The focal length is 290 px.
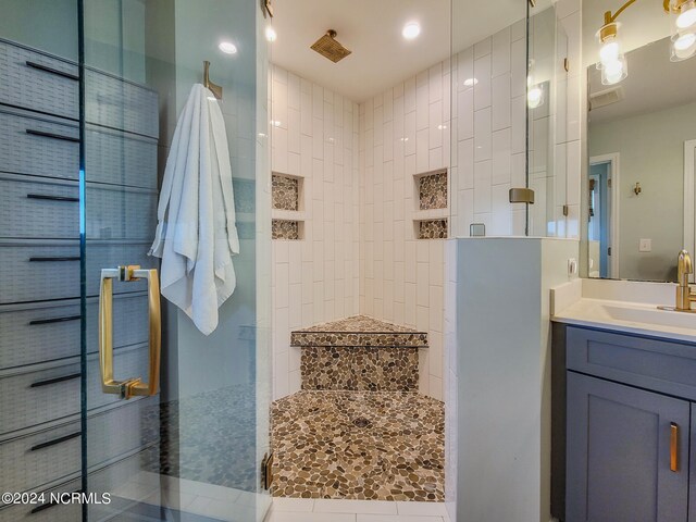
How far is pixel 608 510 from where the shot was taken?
1074 millimetres

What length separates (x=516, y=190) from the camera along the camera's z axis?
4.66 ft

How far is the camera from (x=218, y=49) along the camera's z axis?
125 cm

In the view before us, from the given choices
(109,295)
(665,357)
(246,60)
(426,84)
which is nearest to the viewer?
(109,295)

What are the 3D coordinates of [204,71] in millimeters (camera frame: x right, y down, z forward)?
(-587, -779, 1208)

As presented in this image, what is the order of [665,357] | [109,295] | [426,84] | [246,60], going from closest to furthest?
[109,295]
[665,357]
[246,60]
[426,84]

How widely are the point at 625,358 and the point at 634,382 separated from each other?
0.08m

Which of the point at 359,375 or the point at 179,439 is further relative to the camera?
the point at 359,375

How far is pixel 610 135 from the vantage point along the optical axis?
60.0 inches

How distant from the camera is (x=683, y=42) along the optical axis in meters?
1.33

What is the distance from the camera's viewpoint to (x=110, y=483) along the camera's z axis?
949 mm

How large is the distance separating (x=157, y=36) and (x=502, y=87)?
5.24 ft

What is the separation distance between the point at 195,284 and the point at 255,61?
3.24ft

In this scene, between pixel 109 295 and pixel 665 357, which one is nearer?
pixel 109 295

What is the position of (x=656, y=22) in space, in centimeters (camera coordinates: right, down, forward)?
(146, -113, 140)

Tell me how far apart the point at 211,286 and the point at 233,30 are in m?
1.10

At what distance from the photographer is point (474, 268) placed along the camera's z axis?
119 centimetres

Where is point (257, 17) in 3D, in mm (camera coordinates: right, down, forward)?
(-398, -1066, 1290)

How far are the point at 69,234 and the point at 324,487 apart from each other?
1.58 meters

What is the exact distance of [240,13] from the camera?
1.28 meters

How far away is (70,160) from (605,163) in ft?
7.77

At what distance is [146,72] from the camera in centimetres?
107
